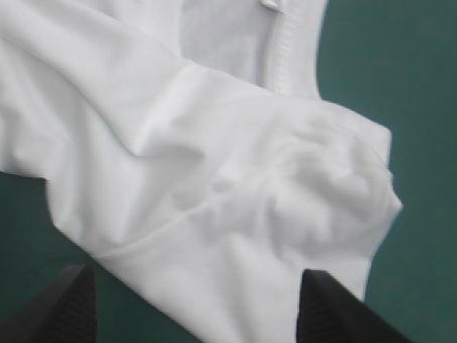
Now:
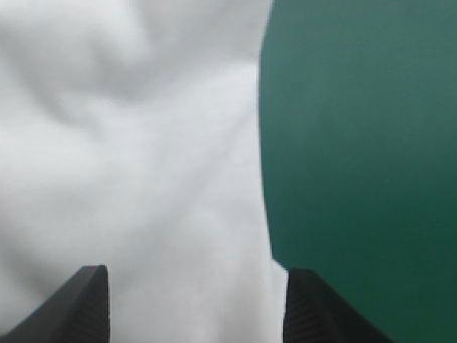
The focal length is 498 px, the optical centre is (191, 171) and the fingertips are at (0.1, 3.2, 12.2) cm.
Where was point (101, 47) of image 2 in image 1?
[311, 233]
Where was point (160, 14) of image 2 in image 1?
[340, 227]
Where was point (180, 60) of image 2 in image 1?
[340, 247]
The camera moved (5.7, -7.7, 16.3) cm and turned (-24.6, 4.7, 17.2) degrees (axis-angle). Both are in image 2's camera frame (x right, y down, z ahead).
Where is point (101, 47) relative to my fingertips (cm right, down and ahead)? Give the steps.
Same point in image 1: (311, 233)
Lens distortion: small
With the camera's turn undone = (311, 233) rotated by (24.6, -4.7, -17.2) degrees = (254, -17)
Parallax in x = 254 − 101 = 153 px
Pixels from centre = 254 − 191 = 63 px
Depth = (focal length × move right − pixels from centre × move ahead) ÷ parallax = (498 × 5.7 − 63 × 16.3) ÷ 153 = (2838.6 − 1026.9) ÷ 153 = 1811.7 ÷ 153 = 11.8 cm
Right of the camera = (x − centre x) × depth ÷ focal length = (101 − 191) × 11.8 ÷ 498 = -2.1 cm
Down from the camera = (y − centre y) × depth ÷ focal length = (47 − 171) × 11.8 ÷ 498 = -2.9 cm
Offset = (right, down, depth) − fingertips = (-2.1, -2.9, 11.8) − (0.1, 3.2, 12.2) = (-2.2, -6.1, -0.4) cm
Would closing now pinch that exact spot? no
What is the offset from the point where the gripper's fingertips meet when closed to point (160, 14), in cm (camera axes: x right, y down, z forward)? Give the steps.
Same point in image 1: (340, 227)
Lens distortion: small
With the camera's turn undone = (340, 227) rotated by (24.6, -4.7, -17.2) degrees = (281, -32)
Parallax in x = 281 − 160 = 121 px
Pixels from centre = 281 − 191 = 90 px
Depth = (focal length × move right − pixels from centre × move ahead) ÷ parallax = (498 × 5.7 − 90 × 16.3) ÷ 121 = (2838.6 − 1467) ÷ 121 = 1371.6 ÷ 121 = 11.3 cm
Right of the camera = (x − centre x) × depth ÷ focal length = (160 − 191) × 11.3 ÷ 498 = -0.7 cm
Down from the camera = (y − centre y) × depth ÷ focal length = (14 − 171) × 11.3 ÷ 498 = -3.6 cm
Offset = (right, down, depth) − fingertips = (-0.7, -3.6, 11.3) − (0.1, 3.2, 12.2) = (-0.8, -6.8, -0.9) cm
Would closing now pinch that exact spot? no
